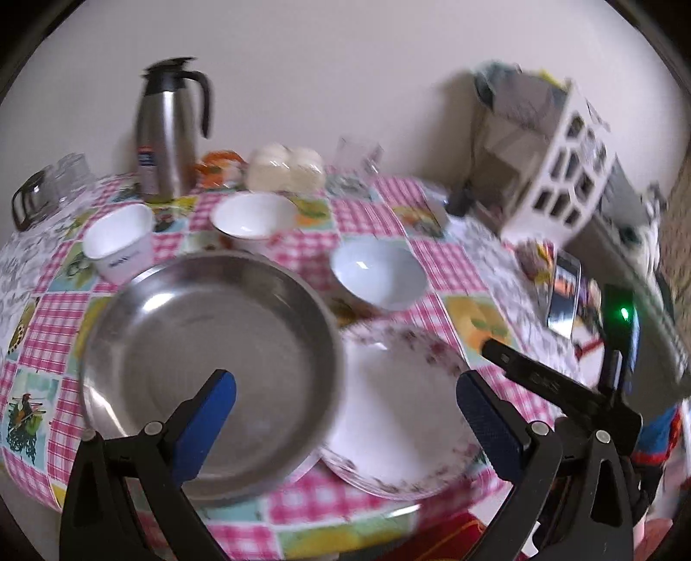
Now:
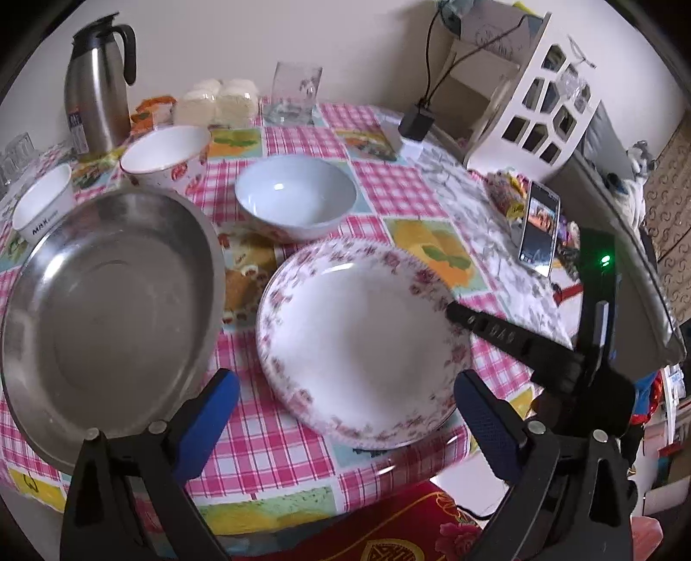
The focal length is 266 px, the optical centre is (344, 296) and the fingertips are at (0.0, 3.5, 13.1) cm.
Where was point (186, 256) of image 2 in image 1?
[296, 323]
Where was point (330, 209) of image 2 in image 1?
[403, 291]
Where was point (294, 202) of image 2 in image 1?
[376, 282]
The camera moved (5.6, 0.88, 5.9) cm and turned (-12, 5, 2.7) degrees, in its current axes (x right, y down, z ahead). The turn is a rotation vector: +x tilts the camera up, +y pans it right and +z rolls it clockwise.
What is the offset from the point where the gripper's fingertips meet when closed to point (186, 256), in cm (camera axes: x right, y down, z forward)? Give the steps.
In image 1: (296, 323)
Lens distortion: too large to triangulate
Depth ~ 17.4 cm
Right of the camera ~ -12.0 cm
Down from the camera ~ -3.1 cm
From the fingertips = (right, down, depth) - fingertips = (-12.0, -3.1, 17.4) - (0.0, 3.5, 13.1) = (-12.0, -6.6, 4.3) cm
Between the fingers? no
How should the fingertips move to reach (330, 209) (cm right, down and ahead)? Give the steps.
In image 1: (403, 291)
Lens distortion: small
Without the rotation = (403, 291) rotated by (12, -5, -2.7) degrees = (379, 232)
Parallax in x = 379 - 330 = 49 px
Pixels from centre = 379 - 344 = 35 px
Depth = (focal length * move right - pixels from centre * move ahead) / parallax = (266 * 5.6 - 35 * 5.9) / 49 = (1489.6 - 206.5) / 49 = 1283.1 / 49 = 26.2 cm
Right of the camera ~ -1.5 cm
Down from the camera ~ -8.9 cm
From the fingertips = (right, down, depth) - fingertips = (-1.5, -8.9, 26.2) - (0.0, 3.5, 13.1) = (-1.5, -12.4, 13.1) cm
Between the fingers? no
